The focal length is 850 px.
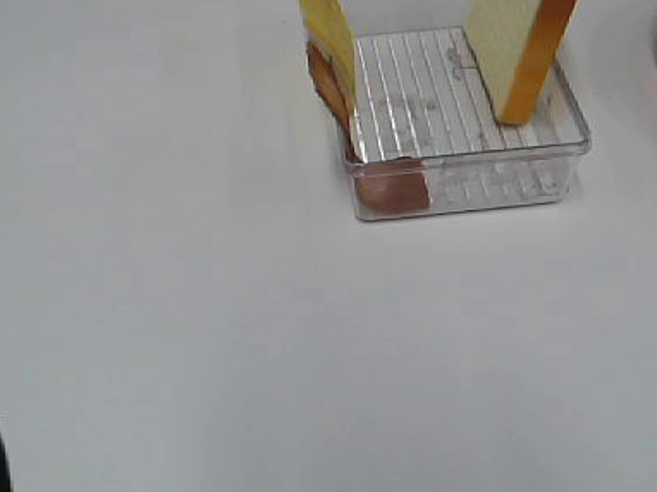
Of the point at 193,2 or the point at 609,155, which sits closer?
the point at 609,155

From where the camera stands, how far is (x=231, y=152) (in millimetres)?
521

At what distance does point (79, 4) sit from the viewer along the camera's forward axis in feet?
2.050

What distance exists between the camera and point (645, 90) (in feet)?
1.806

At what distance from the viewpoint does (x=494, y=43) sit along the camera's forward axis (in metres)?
0.529

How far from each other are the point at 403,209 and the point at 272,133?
106 millimetres

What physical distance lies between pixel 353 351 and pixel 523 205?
14.0cm

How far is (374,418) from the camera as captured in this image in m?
0.399

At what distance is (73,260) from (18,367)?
6.9 cm

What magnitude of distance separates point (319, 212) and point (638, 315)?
0.182 meters

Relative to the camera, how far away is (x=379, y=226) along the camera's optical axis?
0.479 m

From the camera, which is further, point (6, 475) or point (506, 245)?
point (506, 245)

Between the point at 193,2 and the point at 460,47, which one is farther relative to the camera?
the point at 193,2

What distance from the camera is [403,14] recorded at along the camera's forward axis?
587 millimetres

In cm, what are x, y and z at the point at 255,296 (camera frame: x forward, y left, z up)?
(44.8, 3.9, -2.7)

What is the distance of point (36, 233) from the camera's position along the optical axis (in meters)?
0.482

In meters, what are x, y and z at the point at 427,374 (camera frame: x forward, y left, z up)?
(0.415, -0.049, -0.063)

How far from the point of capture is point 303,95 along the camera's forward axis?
0.554 meters

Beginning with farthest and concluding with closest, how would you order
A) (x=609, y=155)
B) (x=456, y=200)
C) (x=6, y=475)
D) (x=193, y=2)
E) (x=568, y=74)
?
(x=193, y=2) → (x=568, y=74) → (x=609, y=155) → (x=456, y=200) → (x=6, y=475)

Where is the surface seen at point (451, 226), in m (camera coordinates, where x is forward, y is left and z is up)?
(0.477, -0.069, 0.011)

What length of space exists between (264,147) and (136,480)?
22.3 cm

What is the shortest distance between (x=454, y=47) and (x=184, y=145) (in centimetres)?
19.9

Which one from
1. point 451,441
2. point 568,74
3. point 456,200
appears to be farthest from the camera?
point 568,74
